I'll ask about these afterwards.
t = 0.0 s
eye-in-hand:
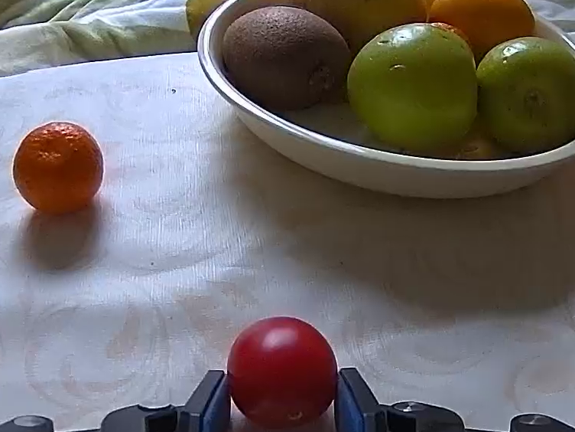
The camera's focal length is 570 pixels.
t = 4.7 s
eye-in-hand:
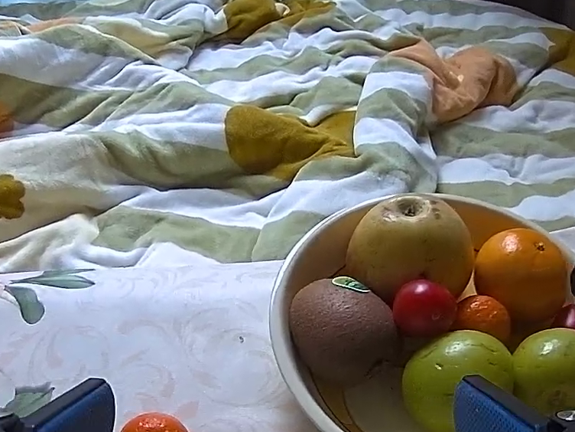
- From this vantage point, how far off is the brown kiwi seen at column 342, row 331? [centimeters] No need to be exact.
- Around 28 centimeters
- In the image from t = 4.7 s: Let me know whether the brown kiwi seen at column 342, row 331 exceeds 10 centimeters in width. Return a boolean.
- False
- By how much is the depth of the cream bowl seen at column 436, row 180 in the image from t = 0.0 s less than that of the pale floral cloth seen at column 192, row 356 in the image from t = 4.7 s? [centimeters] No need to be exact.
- 12 centimeters
